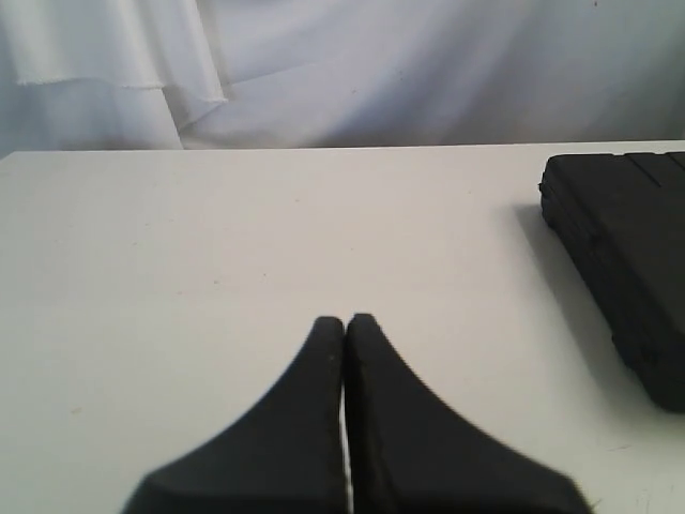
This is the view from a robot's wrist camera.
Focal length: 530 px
Tell me if the spot at pixel (430, 378) is farther away than the spot at pixel (273, 198).
no
closest to cam between the case at (626, 258) and the spot at pixel (628, 148)?
the case at (626, 258)
Depth to the spot at pixel (94, 412), please.
about 13.5 inches
Which one is closer to the lens, the spot at pixel (140, 27) or the spot at pixel (243, 303), in this image?
the spot at pixel (243, 303)
Camera distance of the spot at pixel (594, 276)?
about 15.5 inches
Judging from the image, how far is the spot at pixel (94, 412) from the spot at pixel (594, 276)?
about 14.2 inches
Using depth, how far is the case at (626, 258) from the spot at pixel (243, 303)?
about 11.2 inches
